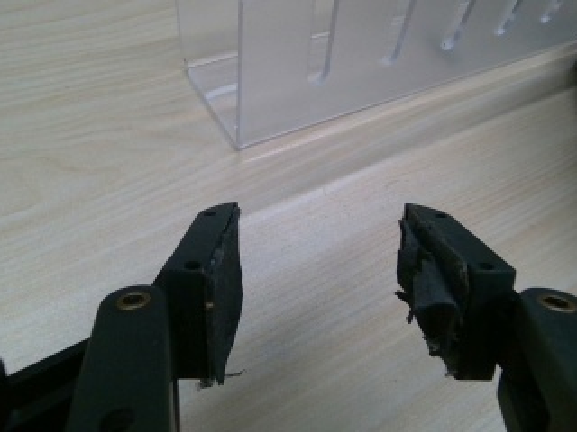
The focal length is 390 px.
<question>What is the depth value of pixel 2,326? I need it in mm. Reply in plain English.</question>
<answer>Roughly 129 mm from the viewpoint.</answer>
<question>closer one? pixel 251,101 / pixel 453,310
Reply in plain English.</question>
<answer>That's pixel 453,310.</answer>
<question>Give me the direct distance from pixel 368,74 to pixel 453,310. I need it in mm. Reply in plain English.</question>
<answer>Best guess: 141 mm.</answer>
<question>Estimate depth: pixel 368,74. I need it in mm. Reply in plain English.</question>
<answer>Depth: 187 mm.</answer>
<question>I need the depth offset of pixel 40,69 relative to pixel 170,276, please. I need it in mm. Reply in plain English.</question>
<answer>It's 127 mm deeper.</answer>
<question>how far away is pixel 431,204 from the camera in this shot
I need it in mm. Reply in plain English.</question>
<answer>180 mm, roughly.</answer>
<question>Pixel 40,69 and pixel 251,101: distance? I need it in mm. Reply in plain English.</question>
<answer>Approximately 123 mm.</answer>
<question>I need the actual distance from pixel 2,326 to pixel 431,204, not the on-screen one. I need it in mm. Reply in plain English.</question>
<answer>About 174 mm apart.</answer>
